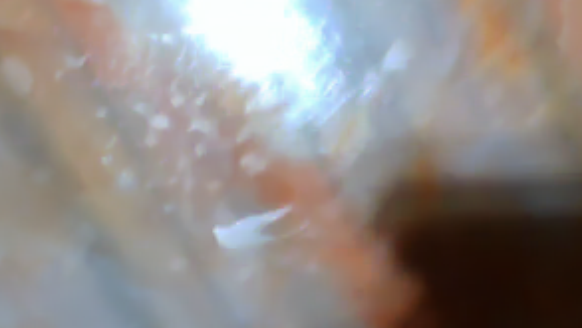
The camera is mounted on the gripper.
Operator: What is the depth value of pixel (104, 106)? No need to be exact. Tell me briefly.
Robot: I'd estimate 10 inches.
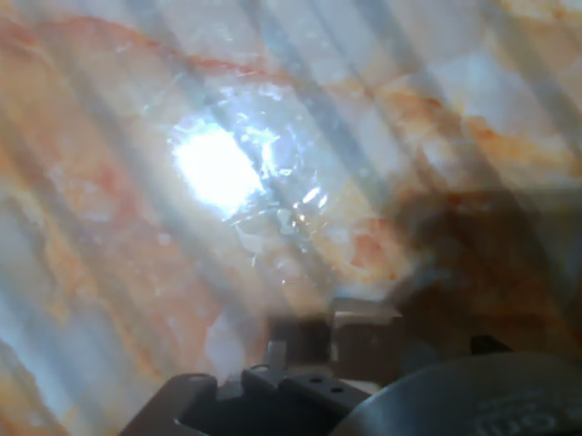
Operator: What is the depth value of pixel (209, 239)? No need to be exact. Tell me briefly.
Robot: I'd estimate 11 inches.
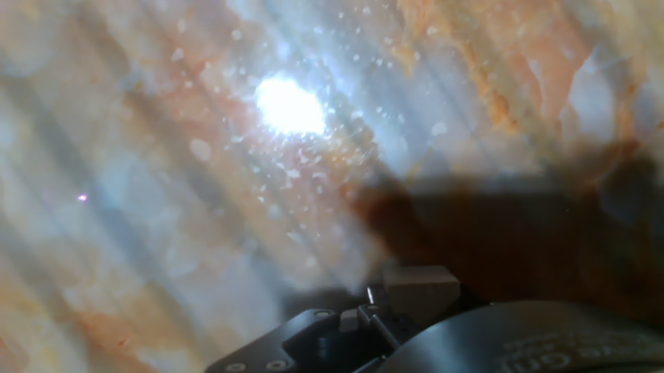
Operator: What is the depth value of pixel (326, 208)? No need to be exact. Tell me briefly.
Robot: I'd estimate 8 inches.
